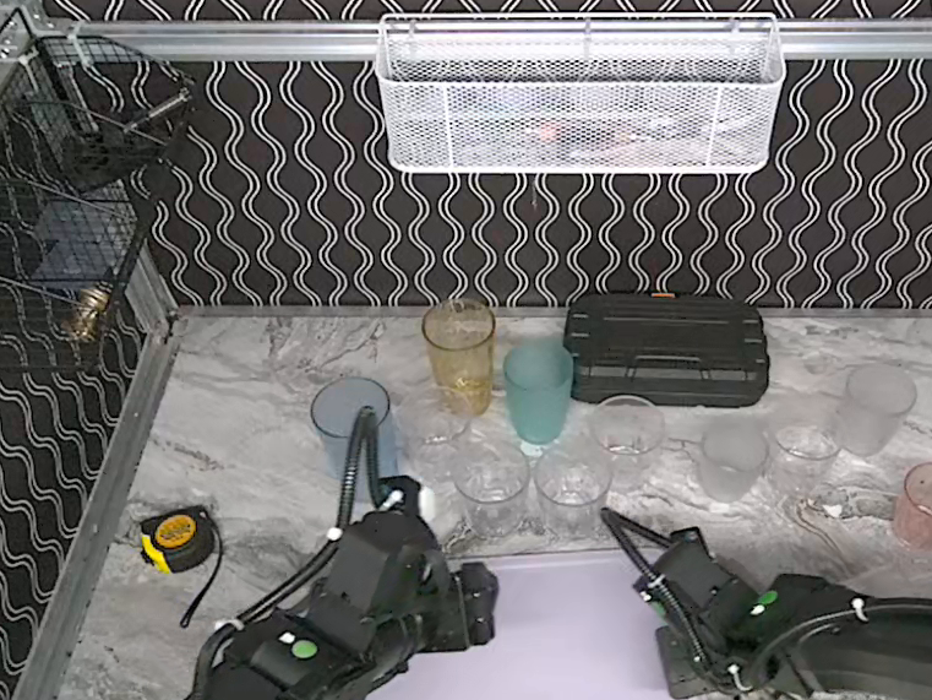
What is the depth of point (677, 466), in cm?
107.4
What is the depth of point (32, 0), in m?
0.92
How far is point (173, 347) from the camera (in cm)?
120.1
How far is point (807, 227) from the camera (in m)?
1.16
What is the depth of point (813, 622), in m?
0.63
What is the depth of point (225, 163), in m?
1.10
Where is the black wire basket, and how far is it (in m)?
(20, 232), 0.952 m
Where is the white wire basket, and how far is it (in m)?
(550, 95), 0.615 m
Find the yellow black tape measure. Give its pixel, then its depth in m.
(174, 538), 0.978 m
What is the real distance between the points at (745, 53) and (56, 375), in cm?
82.4
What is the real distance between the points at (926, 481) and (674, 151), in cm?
45.0
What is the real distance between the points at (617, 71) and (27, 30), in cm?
66.6
